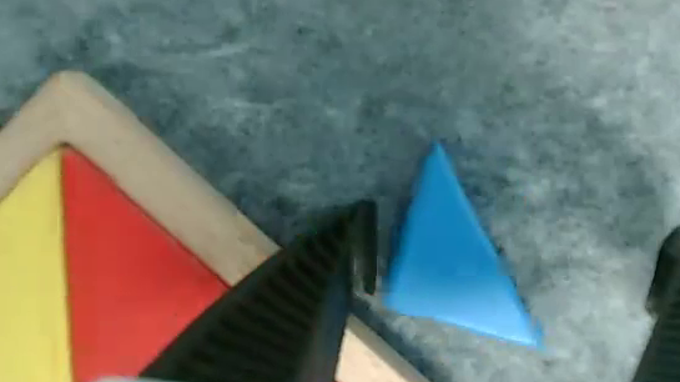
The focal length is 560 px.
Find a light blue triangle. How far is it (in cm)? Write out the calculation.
Location: (452, 261)
Opposite edges: (384, 300), (492, 243)
Span in pixels = √((492 − 384)² + (300 − 243)²) = 122 px
True span ≈ 2.4 cm
Depth = focal length × true span ÷ span in pixels = 560 × 2.4 ÷ 122 = 11.0 cm
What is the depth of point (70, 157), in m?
0.104
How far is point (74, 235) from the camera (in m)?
0.104
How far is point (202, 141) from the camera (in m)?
0.113
